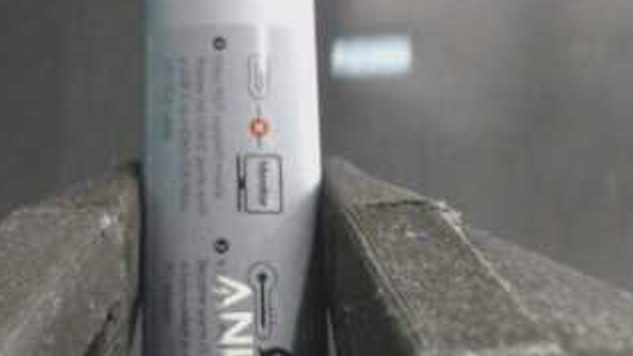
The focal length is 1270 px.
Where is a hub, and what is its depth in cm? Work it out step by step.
Location: (234, 231)
Edge pixels: (145, 222), (317, 218)
Span in the image = sqrt((317 - 145)^2 + (222 - 218)^2) = 172 px
Physical span ≈ 2.0 cm
Depth = focal length * physical span / span in the image = 1270 * 2.0 / 172 = 14.8 cm
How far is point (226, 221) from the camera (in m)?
0.144
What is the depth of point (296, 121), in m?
0.150
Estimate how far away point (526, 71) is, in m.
0.296
